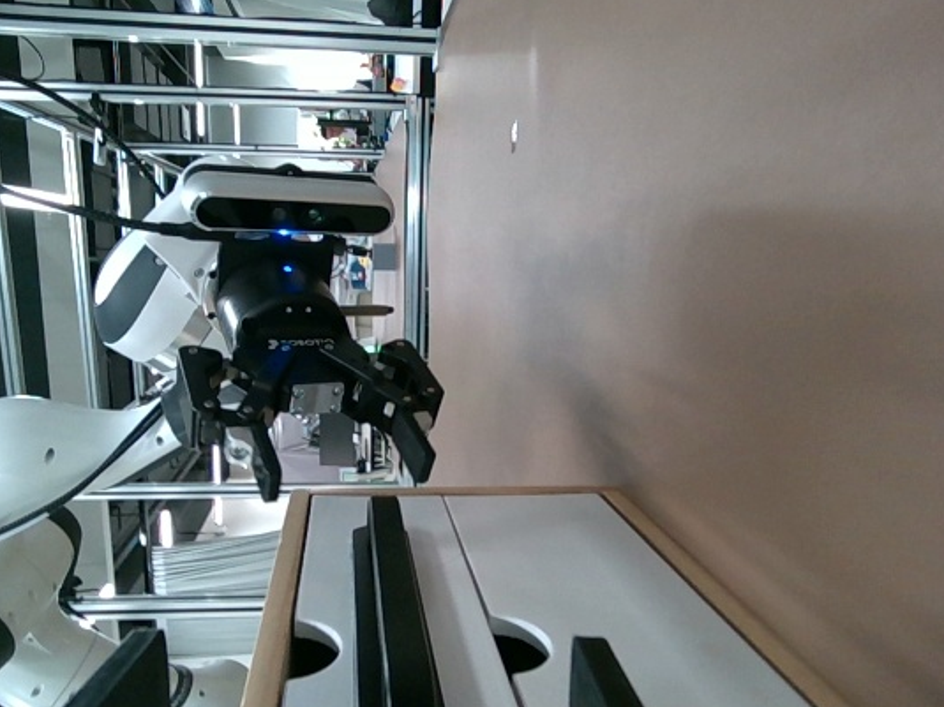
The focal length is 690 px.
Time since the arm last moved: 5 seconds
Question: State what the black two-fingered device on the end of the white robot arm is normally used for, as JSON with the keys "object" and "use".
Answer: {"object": "robotic gripper", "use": "grasping and holding objects"}

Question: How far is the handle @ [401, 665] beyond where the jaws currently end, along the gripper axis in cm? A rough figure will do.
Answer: 3

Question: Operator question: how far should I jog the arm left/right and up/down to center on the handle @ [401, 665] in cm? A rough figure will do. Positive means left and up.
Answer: [-1, -2]

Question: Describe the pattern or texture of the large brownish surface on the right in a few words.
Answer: Plain and smooth, with soft shadows

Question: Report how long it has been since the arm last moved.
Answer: 5 seconds

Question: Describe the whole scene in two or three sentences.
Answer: A white robot arm with a black gripper and a camera mounted on it reaches in on the left, in front of a metal frame and a cluttered indoor background. A plain brownish surface fills the right side. At the bottom is a wood-edged unit with pale panels that have rounded cutouts, with black bar-like parts in front of it.

